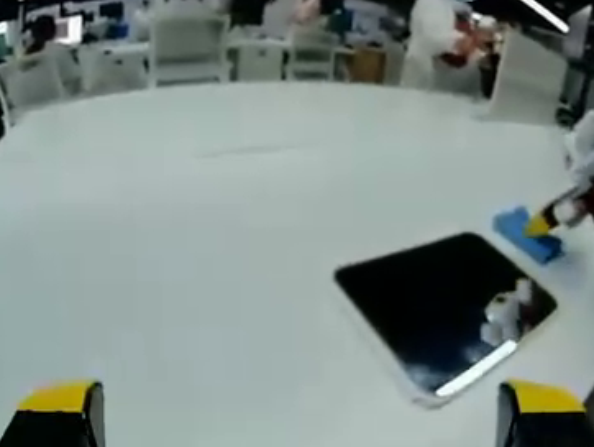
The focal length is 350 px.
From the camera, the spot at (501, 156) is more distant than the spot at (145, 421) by 56.4 centimeters.
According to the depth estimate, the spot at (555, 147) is 102.8 centimeters from the camera.
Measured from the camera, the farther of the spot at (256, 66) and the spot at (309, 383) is the spot at (256, 66).
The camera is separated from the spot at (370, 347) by 26.9 centimeters.
